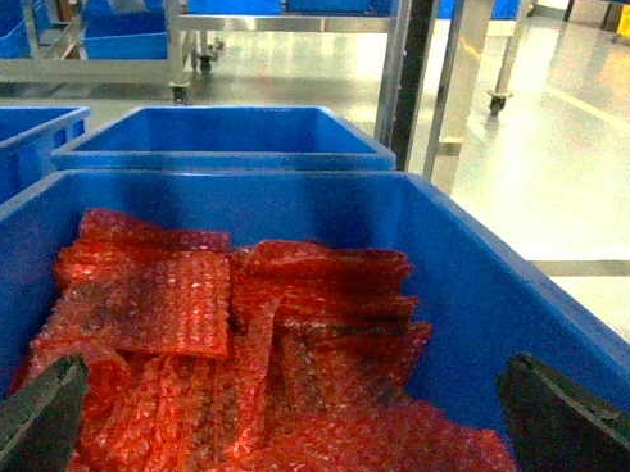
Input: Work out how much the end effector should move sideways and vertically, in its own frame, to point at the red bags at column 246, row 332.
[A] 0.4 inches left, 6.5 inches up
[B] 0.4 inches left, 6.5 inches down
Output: B
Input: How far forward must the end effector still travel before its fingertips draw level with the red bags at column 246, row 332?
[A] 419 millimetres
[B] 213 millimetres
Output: B
